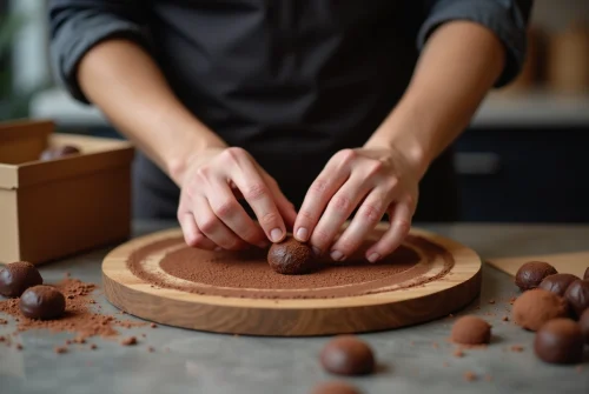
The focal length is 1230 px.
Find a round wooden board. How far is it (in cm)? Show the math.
Position in the image: (290, 311)
Opposite edges: (106, 296), (474, 296)
Size in the image = 474 - 106 = 368 px
Actual size: about 31.8 cm
Distance = focal length * actual size / size in the image = 1230 * 31.8 / 368 = 106.3 cm
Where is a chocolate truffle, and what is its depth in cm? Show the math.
Position in the image: (348, 356)
Opposite edges: (321, 353), (374, 360)
Size in the image = sqrt((374 - 321)^2 + (360 - 353)^2) = 53 px
Actual size: about 4.2 cm
Distance = focal length * actual size / size in the image = 1230 * 4.2 / 53 = 97.5 cm
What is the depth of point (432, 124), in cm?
129.1
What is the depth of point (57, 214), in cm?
130.6
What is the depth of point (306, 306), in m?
1.049
